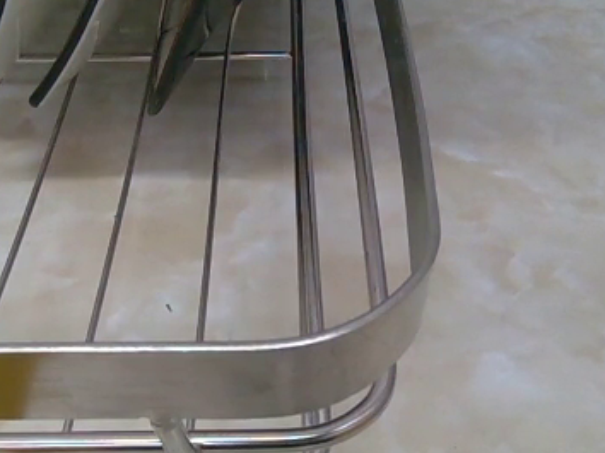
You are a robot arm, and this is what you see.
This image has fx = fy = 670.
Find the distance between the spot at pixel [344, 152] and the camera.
10.9 inches

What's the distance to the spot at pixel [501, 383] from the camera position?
7.8 inches

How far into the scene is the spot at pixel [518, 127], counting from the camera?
11.5 inches

